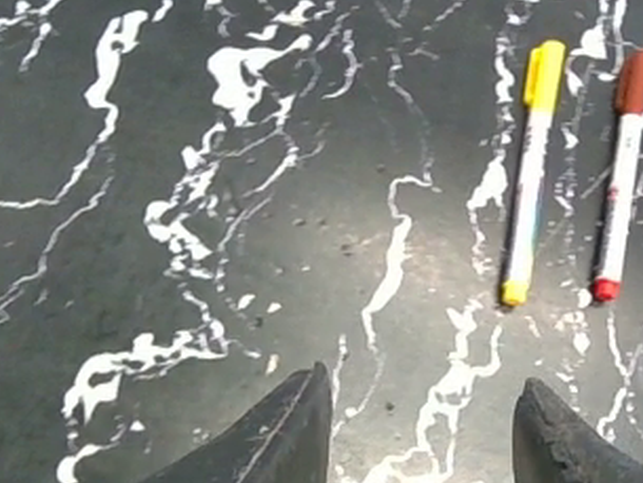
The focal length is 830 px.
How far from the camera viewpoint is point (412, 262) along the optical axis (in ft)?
1.196

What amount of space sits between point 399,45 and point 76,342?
0.666 feet

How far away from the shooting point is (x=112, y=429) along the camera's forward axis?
0.320 m

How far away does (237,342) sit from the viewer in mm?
339

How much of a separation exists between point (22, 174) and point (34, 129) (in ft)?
0.068

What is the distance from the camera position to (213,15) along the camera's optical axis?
0.395 metres

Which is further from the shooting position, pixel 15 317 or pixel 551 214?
pixel 551 214

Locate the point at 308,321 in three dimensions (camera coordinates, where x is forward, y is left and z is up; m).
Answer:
(0.347, 0.005, -0.034)

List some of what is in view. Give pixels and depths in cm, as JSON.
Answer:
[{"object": "black marbled tabletop", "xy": [85, 95], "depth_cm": 36.9}]

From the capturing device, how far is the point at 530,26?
42.5 cm

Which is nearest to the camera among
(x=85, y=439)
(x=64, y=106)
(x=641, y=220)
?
(x=85, y=439)

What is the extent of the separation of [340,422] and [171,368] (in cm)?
7.0

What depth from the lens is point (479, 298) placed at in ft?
1.193

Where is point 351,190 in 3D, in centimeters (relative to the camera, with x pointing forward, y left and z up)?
(37.3, -1.4, 2.2)

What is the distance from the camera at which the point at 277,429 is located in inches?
4.51

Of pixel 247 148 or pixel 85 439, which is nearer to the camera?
pixel 85 439

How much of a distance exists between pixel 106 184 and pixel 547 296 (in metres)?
0.197

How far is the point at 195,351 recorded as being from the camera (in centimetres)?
33.5
